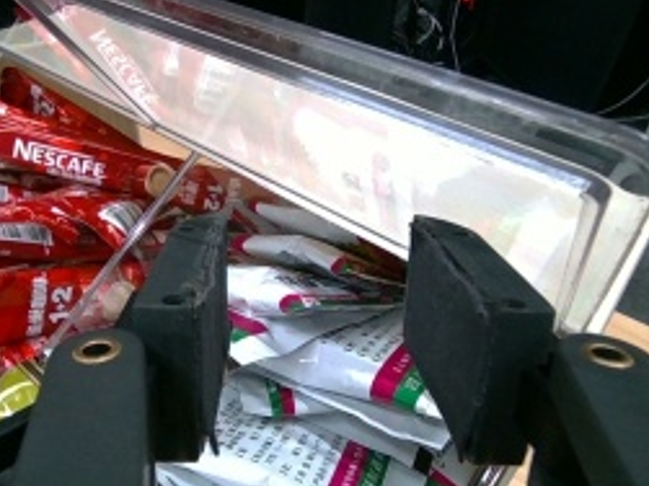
Which is nearer to us in this shot, the spot at pixel (577, 68) or the white sachets seen at (308, 360)? -> white sachets seen at (308, 360)
camera to the spot at pixel (469, 482) distance pls
Measure in millimeters. Roughly is fine. Just the number. -> 174
How much farther off is the spot at pixel (645, 112) than the spot at pixel (200, 484), in millimeters? Roughly is fine. Just the number. -> 1659
Report the depth value at the spot at pixel (508, 365). Measure in millimeters. Roughly is fine. Just the number. -> 75
